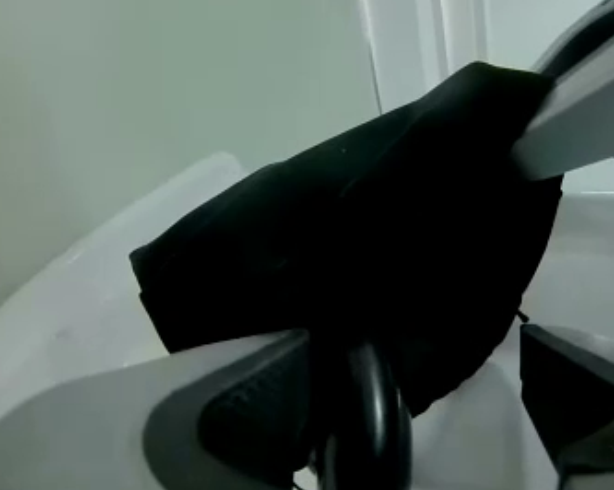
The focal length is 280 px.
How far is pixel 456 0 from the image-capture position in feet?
3.89

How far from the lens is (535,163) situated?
0.246 feet

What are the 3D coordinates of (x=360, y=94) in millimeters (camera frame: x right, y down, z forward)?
(156, -512, 862)

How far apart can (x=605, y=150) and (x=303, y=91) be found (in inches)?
28.23

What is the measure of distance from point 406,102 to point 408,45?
0.22 meters

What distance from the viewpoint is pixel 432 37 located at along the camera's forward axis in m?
0.82

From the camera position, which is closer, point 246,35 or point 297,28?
point 246,35

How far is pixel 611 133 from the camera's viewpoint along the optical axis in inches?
1.86

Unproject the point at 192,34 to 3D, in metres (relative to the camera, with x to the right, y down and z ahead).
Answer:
(-0.231, -0.350, 0.427)

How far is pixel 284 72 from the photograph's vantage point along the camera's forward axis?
0.60m

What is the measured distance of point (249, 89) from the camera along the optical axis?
549mm

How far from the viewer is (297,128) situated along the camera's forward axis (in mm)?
677

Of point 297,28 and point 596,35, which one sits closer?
point 596,35

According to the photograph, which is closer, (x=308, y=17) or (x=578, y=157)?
(x=578, y=157)

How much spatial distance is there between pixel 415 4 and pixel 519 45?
2.73 meters

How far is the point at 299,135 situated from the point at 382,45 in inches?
21.97

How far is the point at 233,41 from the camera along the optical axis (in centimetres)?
48.7
